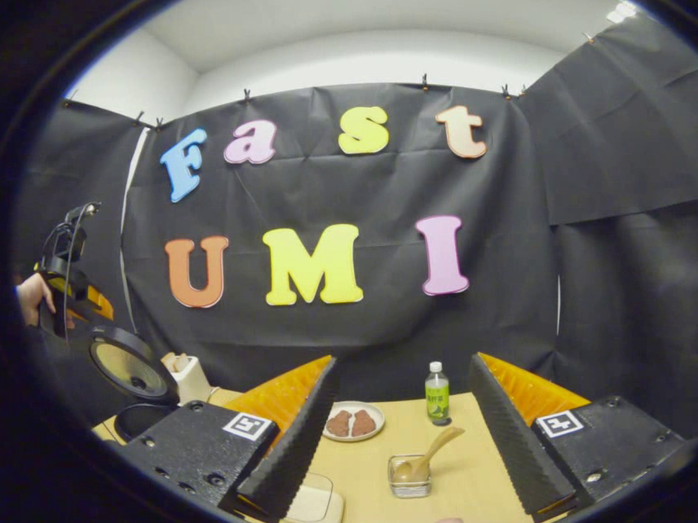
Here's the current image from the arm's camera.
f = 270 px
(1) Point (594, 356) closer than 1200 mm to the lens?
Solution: yes
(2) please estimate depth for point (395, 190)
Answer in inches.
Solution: around 36 in
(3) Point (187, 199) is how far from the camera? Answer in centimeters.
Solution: around 89 cm
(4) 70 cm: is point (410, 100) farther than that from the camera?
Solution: yes
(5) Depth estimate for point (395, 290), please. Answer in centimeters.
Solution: around 89 cm
